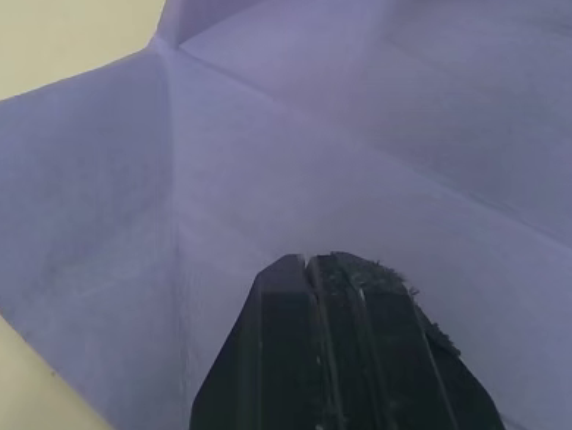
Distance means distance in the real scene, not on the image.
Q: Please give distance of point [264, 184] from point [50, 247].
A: 1.6 inches
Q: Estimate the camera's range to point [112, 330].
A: 3.6 inches
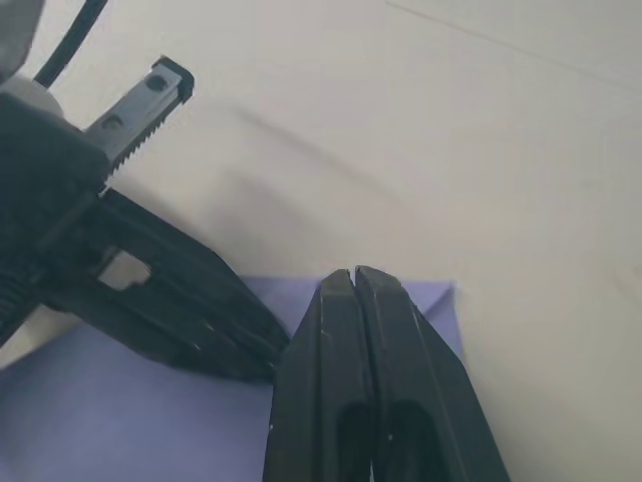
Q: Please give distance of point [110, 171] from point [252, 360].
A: 2.7 inches
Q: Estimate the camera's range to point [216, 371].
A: 4.1 inches
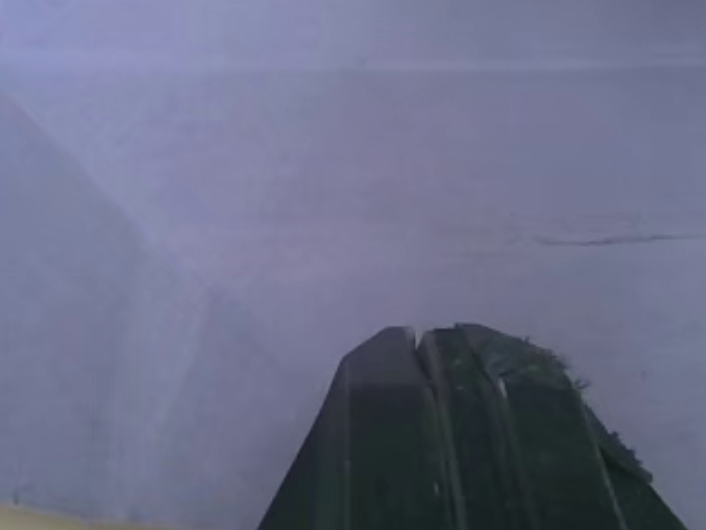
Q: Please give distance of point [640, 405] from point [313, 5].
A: 2.9 inches
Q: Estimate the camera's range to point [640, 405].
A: 3.7 inches
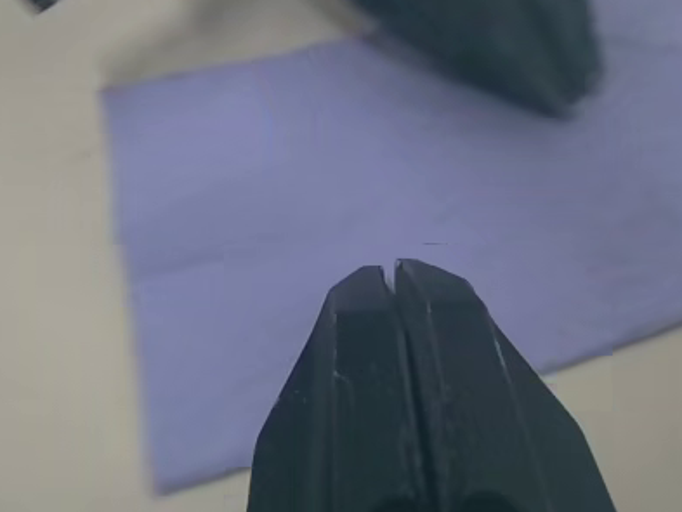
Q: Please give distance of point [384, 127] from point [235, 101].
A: 1.2 inches
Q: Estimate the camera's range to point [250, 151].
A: 5.0 inches
